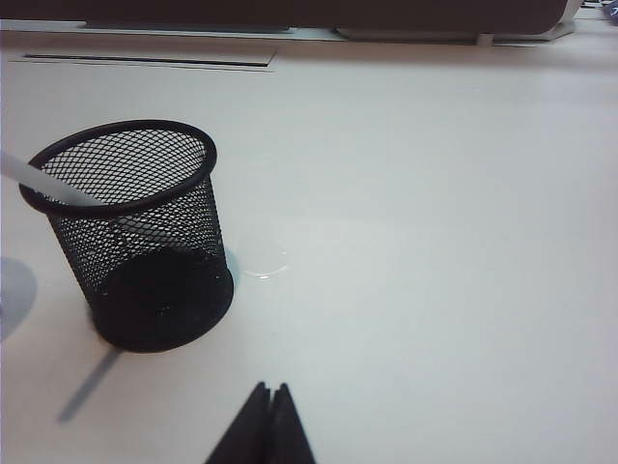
> I'm curious how wide the holder at (x=135, y=242) is. Roughly is fine.
8 centimeters
> Please tell me the depth of the straw at (x=38, y=185) as seen from the camera. Roughly is fine.
17 centimeters
> how long is the holder at (x=135, y=242)
Roughly is fine.
13 centimeters
> How far do you reckon the holder at (x=135, y=242) is from the straw at (x=38, y=185)? Roughly is fine.
5 centimeters
